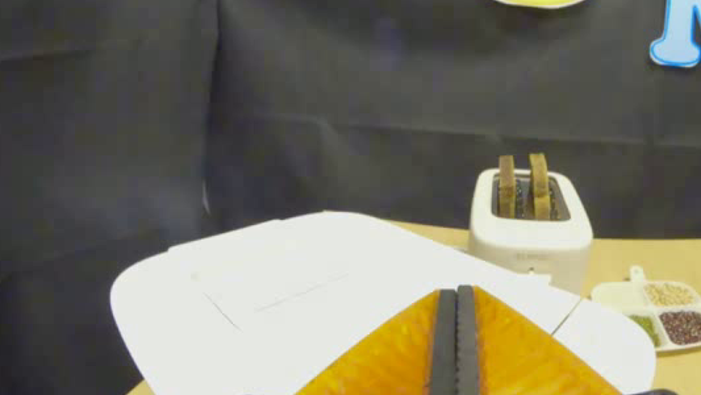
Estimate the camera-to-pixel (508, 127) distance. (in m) 0.734
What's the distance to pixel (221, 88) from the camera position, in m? 0.892
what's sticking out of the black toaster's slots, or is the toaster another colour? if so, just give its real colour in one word white
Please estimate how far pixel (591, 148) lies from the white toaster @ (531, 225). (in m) 0.405
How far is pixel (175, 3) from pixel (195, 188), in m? 0.463
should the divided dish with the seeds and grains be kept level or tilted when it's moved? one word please level
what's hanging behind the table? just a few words a dark cloth backdrop
